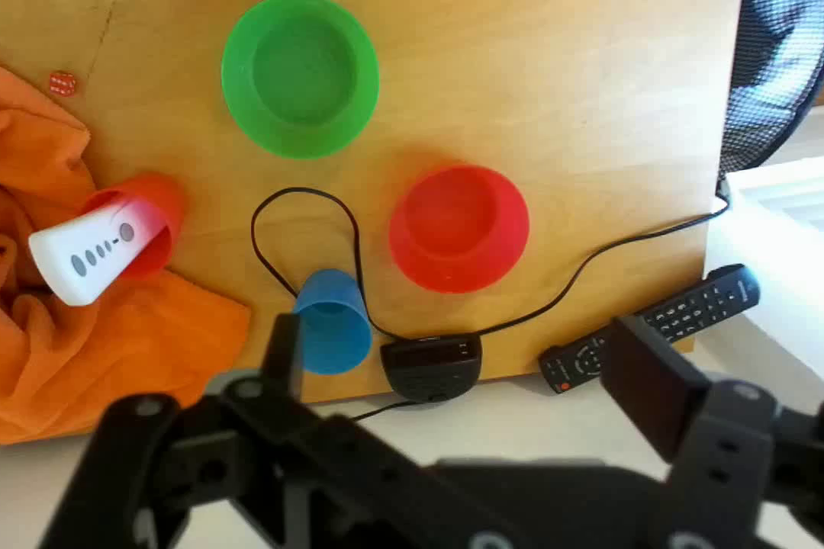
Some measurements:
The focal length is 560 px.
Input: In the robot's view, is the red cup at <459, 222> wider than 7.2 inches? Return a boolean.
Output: false
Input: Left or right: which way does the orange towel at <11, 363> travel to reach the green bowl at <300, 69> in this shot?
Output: right
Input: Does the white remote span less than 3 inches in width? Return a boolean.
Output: true
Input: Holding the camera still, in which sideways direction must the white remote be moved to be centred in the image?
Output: right
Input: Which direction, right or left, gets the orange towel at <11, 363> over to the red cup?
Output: right
